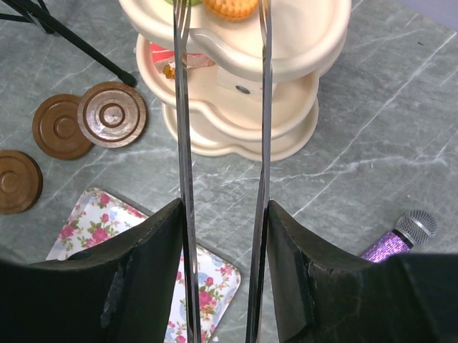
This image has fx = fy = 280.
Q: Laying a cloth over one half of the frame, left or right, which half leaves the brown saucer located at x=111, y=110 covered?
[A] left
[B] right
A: A
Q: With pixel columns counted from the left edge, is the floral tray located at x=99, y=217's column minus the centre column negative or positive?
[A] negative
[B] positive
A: A
